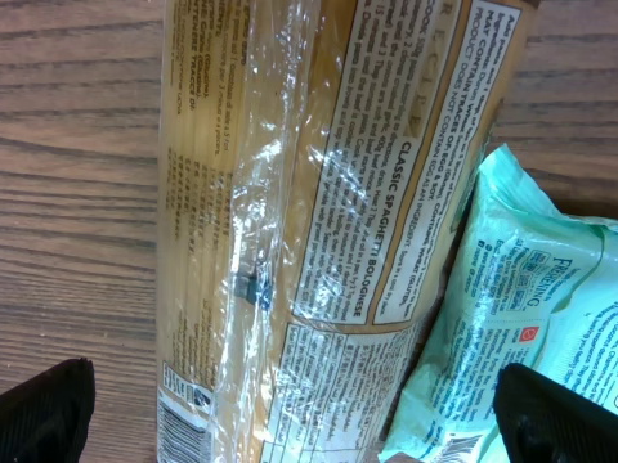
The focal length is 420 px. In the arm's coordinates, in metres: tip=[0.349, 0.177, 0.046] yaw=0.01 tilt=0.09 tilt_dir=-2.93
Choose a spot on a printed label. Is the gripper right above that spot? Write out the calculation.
Printed label: pixel (343, 368)
Going straight down, the gripper lands at: (301, 341)
Error right in the image ≈ 0.012 m
Error up in the image ≈ -0.010 m
Image right, in the arm's axes = (cos(yaw), sin(yaw)) = (cos(0.01), sin(0.01)) = (1.000, 0.010)
Image up, in the arm's axes = (-sin(yaw), cos(yaw)) = (-0.010, 1.000)
Move = error right × image right + error up × image up = 0.012 × (1.000, 0.010) + (-0.010) × (-0.010, 1.000) = (0.012, -0.010) m
New position = tip + move = (0.349, 0.177) + (0.012, -0.010) = (0.361, 0.167) m
Length of the move = √(0.012² + (-0.010)²) = 0.016 m
Lined up (within 0.02 m)? 0.016 < 0.02, so yes
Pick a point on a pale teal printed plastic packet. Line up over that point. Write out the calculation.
Pale teal printed plastic packet: pixel (580, 296)
Going straight down, the gripper lands at: (301, 341)
Error right in the image ≈ 0.072 m
Error up in the image ≈ 0.010 m
Image right, in the arm's axes = (cos(yaw), sin(yaw)) = (cos(0.01), sin(0.01)) = (1.000, 0.010)
Image up, in the arm's axes = (-sin(yaw), cos(yaw)) = (-0.010, 1.000)
Move = error right × image right + error up × image up = 0.072 × (1.000, 0.010) + 0.010 × (-0.010, 1.000) = (0.072, 0.011) m
New position = tip + move = (0.349, 0.177) + (0.072, 0.011) = (0.421, 0.188) m
Length of the move = √(0.072² + 0.011²) = 0.073 m
Lined up before moving (within 0.02 m)? 0.073 ≥ 0.02, so no
